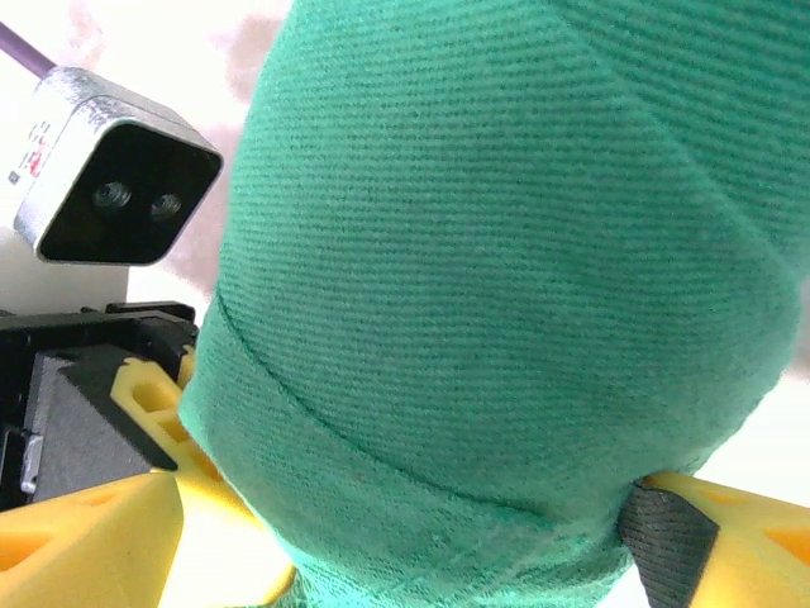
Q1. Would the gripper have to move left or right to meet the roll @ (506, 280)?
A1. right

